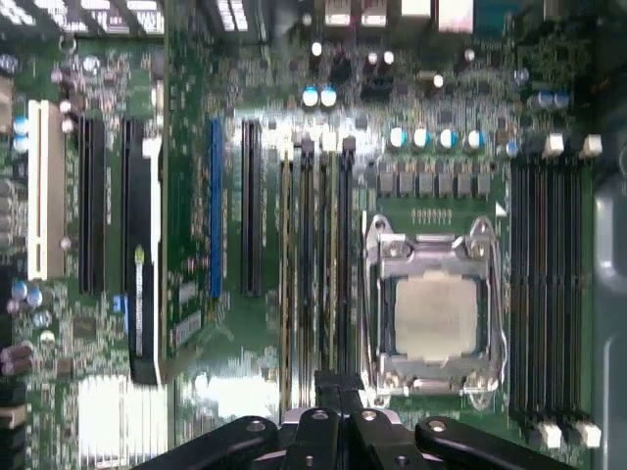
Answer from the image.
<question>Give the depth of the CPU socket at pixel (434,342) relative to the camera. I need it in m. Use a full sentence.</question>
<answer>The depth at the CPU socket at pixel (434,342) is 0.201 metres.</answer>
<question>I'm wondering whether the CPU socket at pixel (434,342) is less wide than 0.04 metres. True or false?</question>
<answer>False</answer>
